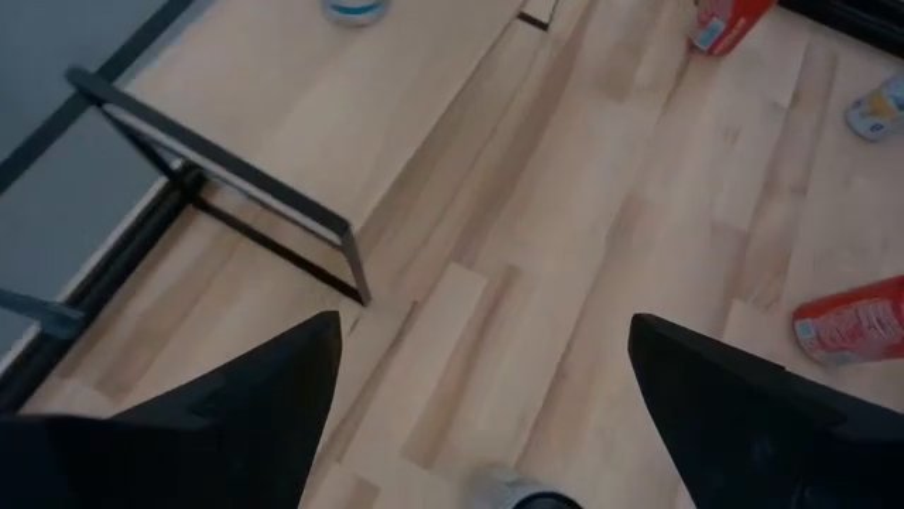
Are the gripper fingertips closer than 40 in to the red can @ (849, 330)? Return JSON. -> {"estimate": true}
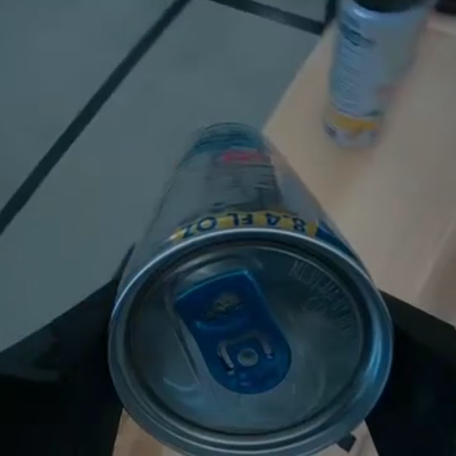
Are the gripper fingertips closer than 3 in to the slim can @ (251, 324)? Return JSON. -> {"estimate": true}
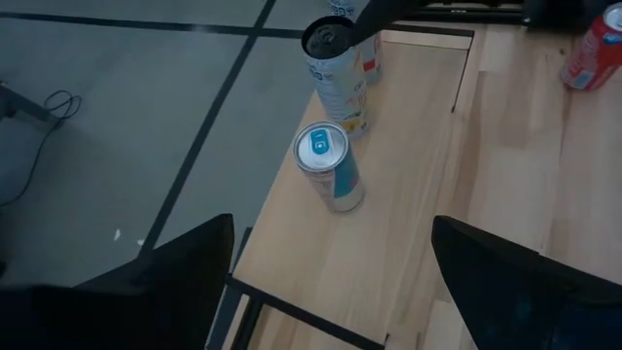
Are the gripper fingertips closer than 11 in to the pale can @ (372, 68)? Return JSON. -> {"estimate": false}
